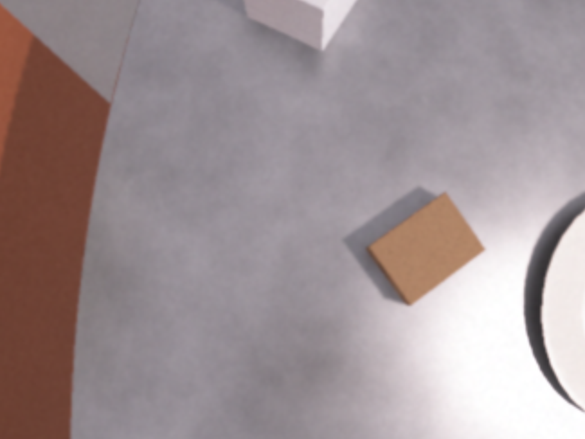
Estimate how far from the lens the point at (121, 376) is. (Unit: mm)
356 millimetres.
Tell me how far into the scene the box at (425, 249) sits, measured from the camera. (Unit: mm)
336 millimetres.
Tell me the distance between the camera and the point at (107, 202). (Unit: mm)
372 millimetres.
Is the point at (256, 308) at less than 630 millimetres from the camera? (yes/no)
Yes.
